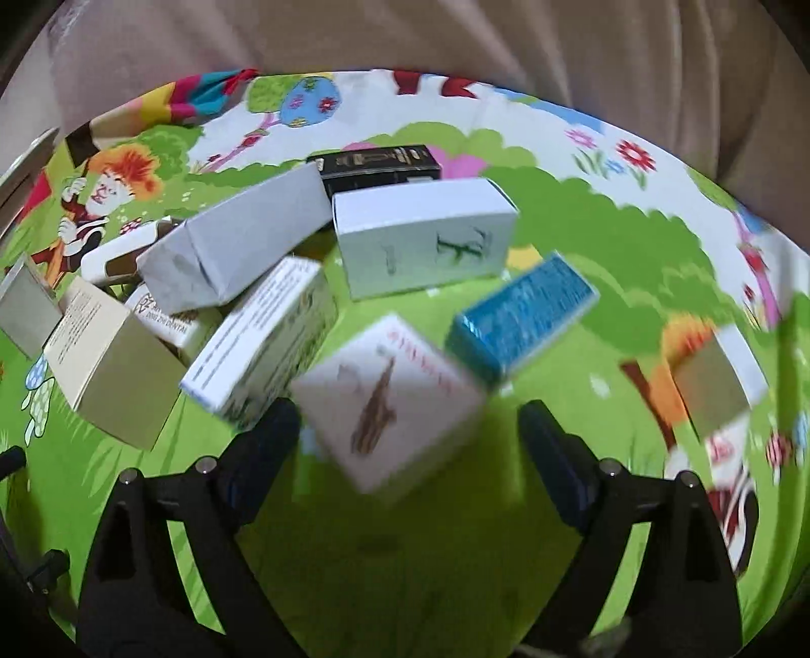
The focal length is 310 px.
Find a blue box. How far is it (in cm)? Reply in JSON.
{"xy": [521, 315], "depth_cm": 11.3}
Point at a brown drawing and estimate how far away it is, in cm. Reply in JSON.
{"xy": [371, 417], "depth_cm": 7.4}
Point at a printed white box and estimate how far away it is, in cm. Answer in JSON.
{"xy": [264, 334], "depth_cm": 10.0}
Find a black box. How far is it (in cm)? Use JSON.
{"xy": [377, 162], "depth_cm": 16.8}
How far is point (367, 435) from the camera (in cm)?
7.2
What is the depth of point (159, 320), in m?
0.126
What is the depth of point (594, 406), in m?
0.116
